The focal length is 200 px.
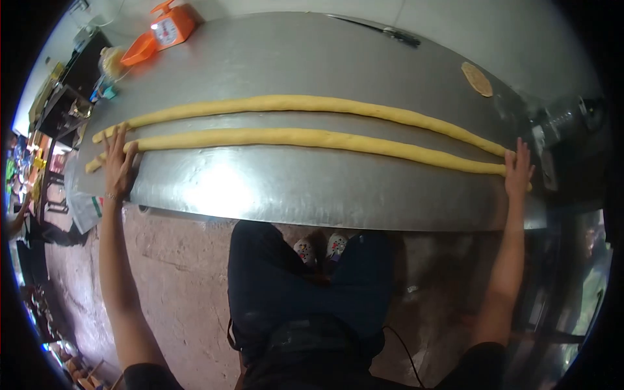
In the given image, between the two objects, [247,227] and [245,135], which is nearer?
[245,135]

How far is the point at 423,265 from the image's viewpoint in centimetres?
111.1

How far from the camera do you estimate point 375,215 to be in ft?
1.053

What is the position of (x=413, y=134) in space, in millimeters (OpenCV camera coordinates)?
(206, -124, 355)

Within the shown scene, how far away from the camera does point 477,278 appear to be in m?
1.162

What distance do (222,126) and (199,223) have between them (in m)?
0.900

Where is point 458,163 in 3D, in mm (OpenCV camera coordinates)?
(299, -66, 327)

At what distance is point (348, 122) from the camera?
0.350 meters

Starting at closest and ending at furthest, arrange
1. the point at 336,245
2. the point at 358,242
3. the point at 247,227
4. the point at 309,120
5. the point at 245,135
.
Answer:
the point at 245,135, the point at 309,120, the point at 247,227, the point at 358,242, the point at 336,245

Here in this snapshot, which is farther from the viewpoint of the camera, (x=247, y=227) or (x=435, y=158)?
(x=247, y=227)

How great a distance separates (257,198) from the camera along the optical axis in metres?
0.316

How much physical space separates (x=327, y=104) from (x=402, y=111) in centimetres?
14.9

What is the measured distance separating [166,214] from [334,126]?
1.212 metres

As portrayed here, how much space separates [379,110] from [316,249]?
812 mm

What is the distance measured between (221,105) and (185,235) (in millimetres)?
1003

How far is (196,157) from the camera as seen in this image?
320 millimetres

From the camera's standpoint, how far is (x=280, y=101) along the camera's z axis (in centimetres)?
32.7

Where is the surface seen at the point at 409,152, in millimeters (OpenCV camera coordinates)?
(174, -77, 322)

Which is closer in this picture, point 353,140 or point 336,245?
point 353,140

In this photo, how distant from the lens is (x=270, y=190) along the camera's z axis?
1.051ft

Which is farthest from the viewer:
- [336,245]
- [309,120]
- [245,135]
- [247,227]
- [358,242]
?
[336,245]

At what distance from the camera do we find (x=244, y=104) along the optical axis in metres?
0.322

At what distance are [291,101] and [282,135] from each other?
0.073m
